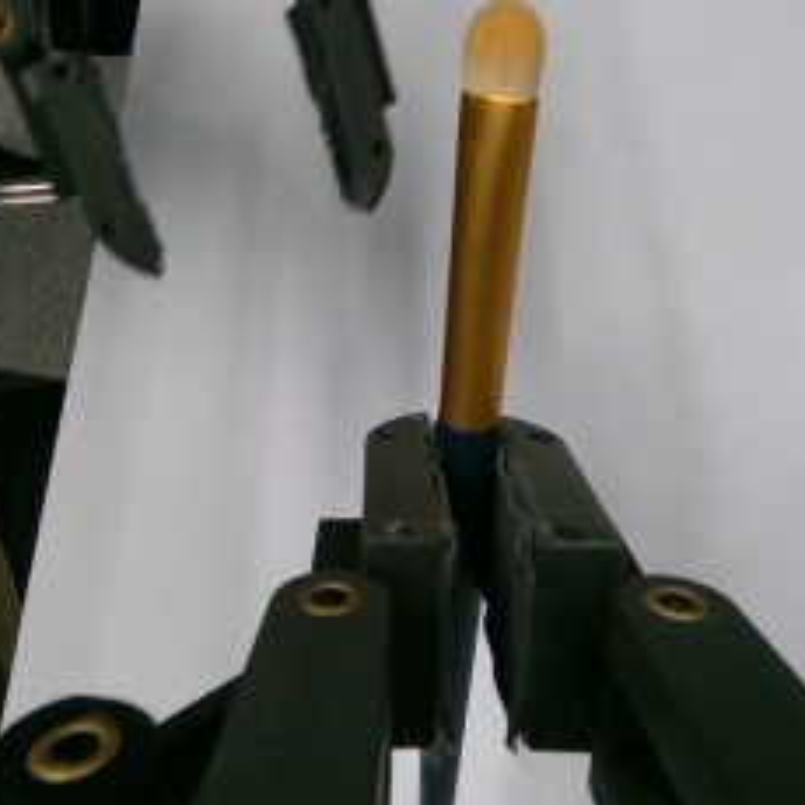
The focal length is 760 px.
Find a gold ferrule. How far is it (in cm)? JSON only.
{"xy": [498, 120], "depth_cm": 7.1}
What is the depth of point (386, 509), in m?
0.080
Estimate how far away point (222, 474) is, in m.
0.246
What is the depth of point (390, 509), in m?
0.080
